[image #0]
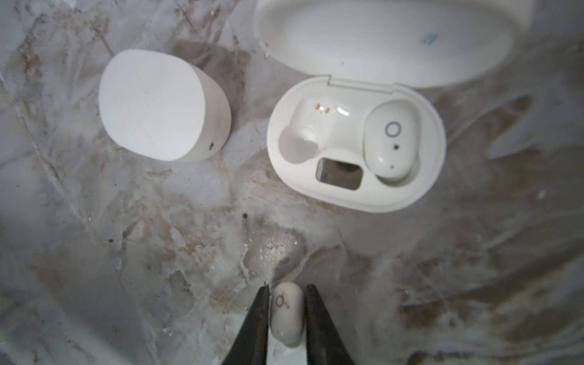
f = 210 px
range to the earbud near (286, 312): 88 mm
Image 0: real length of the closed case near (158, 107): 61 mm
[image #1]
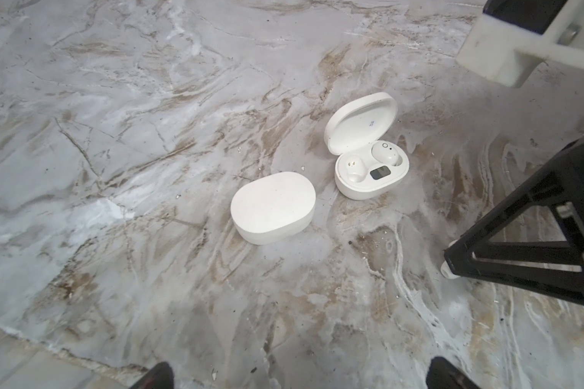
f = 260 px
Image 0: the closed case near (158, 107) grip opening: 41 mm
